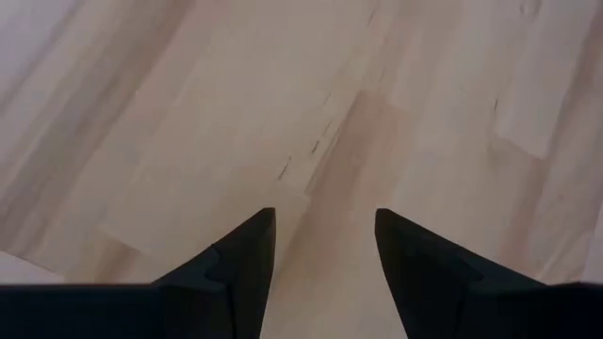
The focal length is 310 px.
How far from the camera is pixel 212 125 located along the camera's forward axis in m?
0.17

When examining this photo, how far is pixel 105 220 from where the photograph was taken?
0.16 metres

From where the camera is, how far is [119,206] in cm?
15.8

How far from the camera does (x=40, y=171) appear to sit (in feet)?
0.50

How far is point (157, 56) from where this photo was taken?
17.0cm

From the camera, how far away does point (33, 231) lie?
150mm

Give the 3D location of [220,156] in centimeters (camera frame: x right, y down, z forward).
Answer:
(-4.6, -0.9, 16.9)

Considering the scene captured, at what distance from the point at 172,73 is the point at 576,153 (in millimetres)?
269

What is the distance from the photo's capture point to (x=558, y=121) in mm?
210

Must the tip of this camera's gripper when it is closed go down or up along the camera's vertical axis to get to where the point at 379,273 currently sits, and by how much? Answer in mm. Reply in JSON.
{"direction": "down", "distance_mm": 40}

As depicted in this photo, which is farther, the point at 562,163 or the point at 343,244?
the point at 562,163

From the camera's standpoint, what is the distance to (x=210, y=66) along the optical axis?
0.571ft

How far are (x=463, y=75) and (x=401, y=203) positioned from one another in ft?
0.32

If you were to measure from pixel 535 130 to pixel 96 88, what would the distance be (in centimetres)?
27.4

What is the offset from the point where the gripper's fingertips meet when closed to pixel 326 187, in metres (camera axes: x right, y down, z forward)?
(0.003, -0.010, 0.068)

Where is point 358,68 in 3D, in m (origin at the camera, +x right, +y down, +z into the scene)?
(0.034, -0.065, 0.189)

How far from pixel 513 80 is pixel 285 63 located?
0.16 metres

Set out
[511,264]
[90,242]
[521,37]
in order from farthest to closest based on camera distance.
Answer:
[521,37] → [511,264] → [90,242]

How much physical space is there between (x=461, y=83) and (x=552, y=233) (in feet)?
0.38

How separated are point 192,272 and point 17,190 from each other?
15.0 cm

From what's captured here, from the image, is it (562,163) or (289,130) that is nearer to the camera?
(289,130)

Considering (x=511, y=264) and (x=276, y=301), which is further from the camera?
(x=511, y=264)

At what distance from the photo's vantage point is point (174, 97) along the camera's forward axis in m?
0.17

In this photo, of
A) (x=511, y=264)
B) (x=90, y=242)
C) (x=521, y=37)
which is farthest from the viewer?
(x=521, y=37)

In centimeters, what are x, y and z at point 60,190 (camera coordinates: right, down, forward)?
(-12.4, 0.9, 15.4)

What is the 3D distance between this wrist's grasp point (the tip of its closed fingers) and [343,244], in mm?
70

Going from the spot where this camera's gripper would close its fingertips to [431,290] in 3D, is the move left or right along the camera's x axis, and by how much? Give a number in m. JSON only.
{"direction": "right", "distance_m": 0.020}
